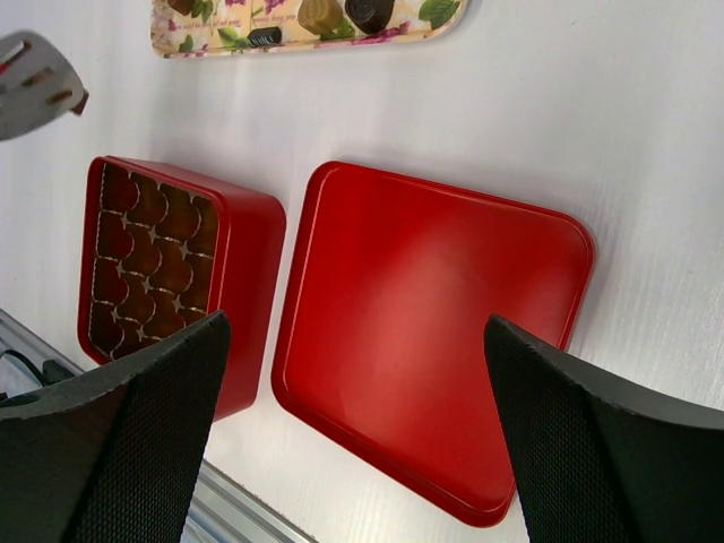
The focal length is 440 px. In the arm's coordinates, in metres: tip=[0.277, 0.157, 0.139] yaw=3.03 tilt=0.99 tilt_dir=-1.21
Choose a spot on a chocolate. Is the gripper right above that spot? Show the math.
Chocolate: pixel (365, 19)
Where the gripper would land: (482, 296)
Offset right in the picture ≈ -0.066 m
Offset up in the picture ≈ 0.165 m
Picture right, in the arm's axes = (cos(yaw), sin(yaw)) = (cos(3.03), sin(3.03)) = (-0.994, 0.111)
Picture up, in the arm's axes = (-sin(yaw), cos(yaw)) = (-0.111, -0.994)
Move = offset right × picture right + offset up × picture up = -0.066 × (-0.994, 0.111) + 0.165 × (-0.111, -0.994) = (0.047, -0.171) m
Target = tip + move = (0.277, 0.157) + (0.047, -0.171) = (0.324, -0.014) m
Length of the move = √(0.047² + (-0.171)²) = 0.177 m
Lined up (within 0.02 m)? 0.177 ≥ 0.02, so no
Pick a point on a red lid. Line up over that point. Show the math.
Red lid: pixel (405, 263)
Where the gripper would land: (482, 296)
Offset right in the picture ≈ -0.049 m
Offset up in the picture ≈ 0.019 m
Picture right, in the arm's axes = (cos(yaw), sin(yaw)) = (cos(3.03), sin(3.03)) = (-0.994, 0.111)
Picture up, in the arm's axes = (-sin(yaw), cos(yaw)) = (-0.111, -0.994)
Move = offset right × picture right + offset up × picture up = -0.049 × (-0.994, 0.111) + 0.019 × (-0.111, -0.994) = (0.047, -0.024) m
Target = tip + move = (0.277, 0.157) + (0.047, -0.024) = (0.324, 0.133) m
Length of the move = √(0.047² + (-0.024)²) = 0.053 m
Lined up already (within 0.02 m)? 0.053 ≥ 0.02, so no
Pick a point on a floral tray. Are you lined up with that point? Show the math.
Floral tray: pixel (187, 27)
Where the gripper would land: (482, 296)
Offset right in the picture ≈ -0.257 m
Offset up in the picture ≈ 0.218 m
Picture right, in the arm's axes = (cos(yaw), sin(yaw)) = (cos(3.03), sin(3.03)) = (-0.994, 0.111)
Picture up, in the arm's axes = (-sin(yaw), cos(yaw)) = (-0.111, -0.994)
Move = offset right × picture right + offset up × picture up = -0.257 × (-0.994, 0.111) + 0.218 × (-0.111, -0.994) = (0.231, -0.245) m
Target = tip + move = (0.277, 0.157) + (0.231, -0.245) = (0.508, -0.088) m
Length of the move = √(0.231² + (-0.245)²) = 0.337 m
Lined up (within 0.02 m)? 0.337 ≥ 0.02, so no
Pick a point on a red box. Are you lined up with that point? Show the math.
Red box: pixel (182, 243)
Where the gripper would land: (482, 296)
Offset right in the picture ≈ -0.217 m
Offset up in the picture ≈ 0.031 m
Picture right, in the arm's axes = (cos(yaw), sin(yaw)) = (cos(3.03), sin(3.03)) = (-0.994, 0.111)
Picture up, in the arm's axes = (-sin(yaw), cos(yaw)) = (-0.111, -0.994)
Move = offset right × picture right + offset up × picture up = -0.217 × (-0.994, 0.111) + 0.031 × (-0.111, -0.994) = (0.212, -0.055) m
Target = tip + move = (0.277, 0.157) + (0.212, -0.055) = (0.489, 0.102) m
Length of the move = √(0.212² + (-0.055)²) = 0.219 m
Lined up (within 0.02 m)? 0.219 ≥ 0.02, so no
